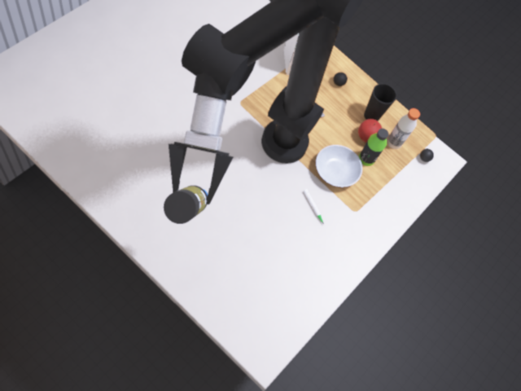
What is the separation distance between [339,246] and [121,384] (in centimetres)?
87.7

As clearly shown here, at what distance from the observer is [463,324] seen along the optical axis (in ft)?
7.105

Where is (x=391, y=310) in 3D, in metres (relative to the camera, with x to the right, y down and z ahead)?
(0.480, 0.421, 2.145)

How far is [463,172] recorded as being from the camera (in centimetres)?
246.8

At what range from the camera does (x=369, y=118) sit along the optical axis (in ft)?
5.654

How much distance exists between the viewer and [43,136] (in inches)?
61.06

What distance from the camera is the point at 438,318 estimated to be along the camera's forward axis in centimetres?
216.1

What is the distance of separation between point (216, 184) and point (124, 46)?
2.491ft

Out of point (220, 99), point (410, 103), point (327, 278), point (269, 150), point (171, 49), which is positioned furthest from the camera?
point (410, 103)

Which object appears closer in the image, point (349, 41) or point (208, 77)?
point (208, 77)

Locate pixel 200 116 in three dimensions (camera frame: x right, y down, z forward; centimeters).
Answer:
(-11.5, -15.2, 113.3)

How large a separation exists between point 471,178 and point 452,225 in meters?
0.251

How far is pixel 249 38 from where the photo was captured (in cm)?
108.7

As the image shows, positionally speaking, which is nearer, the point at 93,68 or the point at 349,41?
the point at 93,68

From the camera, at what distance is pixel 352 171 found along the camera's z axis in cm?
164.3

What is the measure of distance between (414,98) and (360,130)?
103.8cm

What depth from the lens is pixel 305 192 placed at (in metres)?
1.589
